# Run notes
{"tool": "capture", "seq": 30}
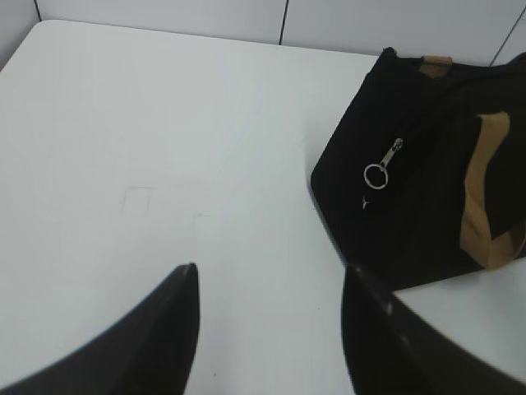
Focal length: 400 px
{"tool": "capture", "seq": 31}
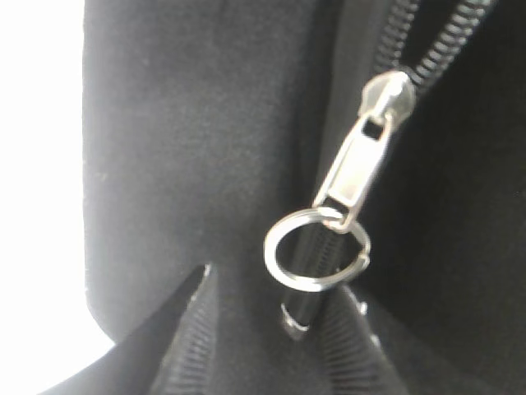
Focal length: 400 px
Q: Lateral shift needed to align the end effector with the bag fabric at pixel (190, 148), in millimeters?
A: left by 24 mm
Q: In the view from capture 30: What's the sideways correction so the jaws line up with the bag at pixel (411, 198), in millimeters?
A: right by 114 mm
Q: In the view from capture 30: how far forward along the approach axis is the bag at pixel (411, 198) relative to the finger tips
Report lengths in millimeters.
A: 201 mm
